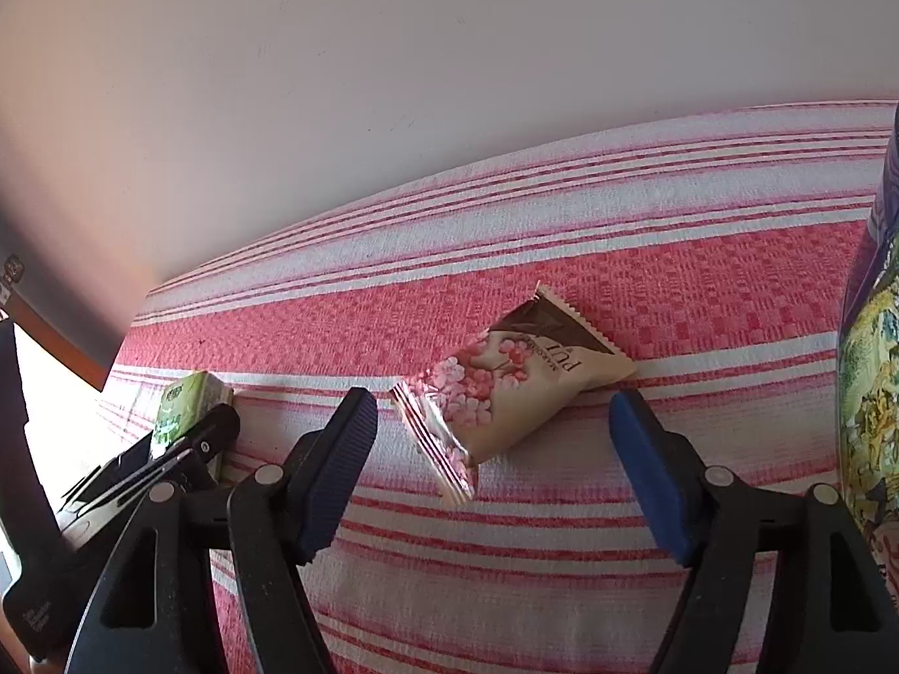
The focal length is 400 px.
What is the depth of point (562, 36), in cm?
16.7
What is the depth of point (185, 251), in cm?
30.8
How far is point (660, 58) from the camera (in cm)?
16.7
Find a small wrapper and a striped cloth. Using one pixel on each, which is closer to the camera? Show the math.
Small wrapper: pixel (503, 385), depth ≈ 10.5 cm
Striped cloth: pixel (703, 240), depth ≈ 12.8 cm
Comparison: 10.5 < 12.8
Answer: small wrapper
